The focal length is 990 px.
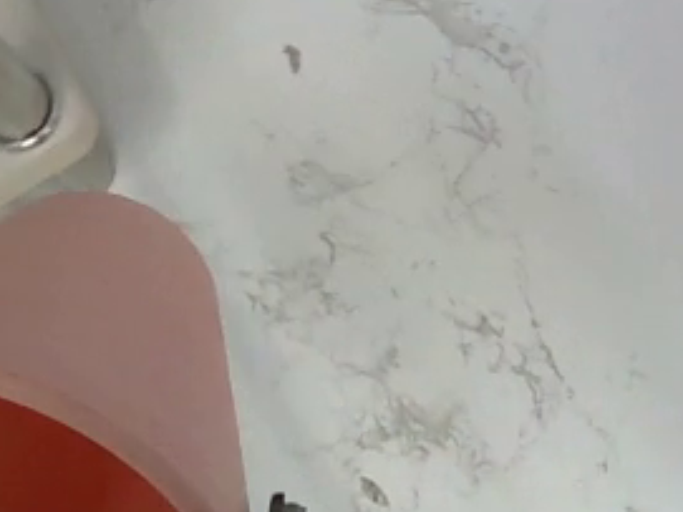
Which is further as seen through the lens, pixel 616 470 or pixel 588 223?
pixel 588 223

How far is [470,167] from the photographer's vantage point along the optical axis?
0.387 metres

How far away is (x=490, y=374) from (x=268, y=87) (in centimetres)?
14.4

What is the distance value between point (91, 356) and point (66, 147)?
23.9 cm

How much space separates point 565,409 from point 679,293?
0.058 m

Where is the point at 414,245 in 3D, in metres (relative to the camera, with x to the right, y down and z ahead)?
(0.027, -0.003, 0.381)

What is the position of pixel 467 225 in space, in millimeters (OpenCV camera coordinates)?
(47, -11, 381)

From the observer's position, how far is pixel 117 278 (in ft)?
0.553

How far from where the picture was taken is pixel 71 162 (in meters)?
0.348

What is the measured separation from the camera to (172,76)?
1.345ft

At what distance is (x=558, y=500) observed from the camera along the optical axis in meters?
0.352

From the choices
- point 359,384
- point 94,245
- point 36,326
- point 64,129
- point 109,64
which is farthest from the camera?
point 109,64

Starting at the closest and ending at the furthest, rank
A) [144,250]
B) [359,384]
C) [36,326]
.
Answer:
[36,326] → [144,250] → [359,384]

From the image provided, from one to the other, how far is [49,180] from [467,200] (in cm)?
16.0

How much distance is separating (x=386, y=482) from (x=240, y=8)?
200mm

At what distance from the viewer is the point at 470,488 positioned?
1.171ft

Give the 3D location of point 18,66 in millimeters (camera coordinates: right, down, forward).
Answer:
(-103, -60, 316)

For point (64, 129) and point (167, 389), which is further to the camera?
point (64, 129)

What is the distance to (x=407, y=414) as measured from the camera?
0.366 m

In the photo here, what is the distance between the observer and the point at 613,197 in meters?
0.378

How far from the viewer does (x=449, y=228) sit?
1.252 feet

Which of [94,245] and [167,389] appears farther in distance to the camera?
[94,245]

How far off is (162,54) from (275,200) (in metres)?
0.080
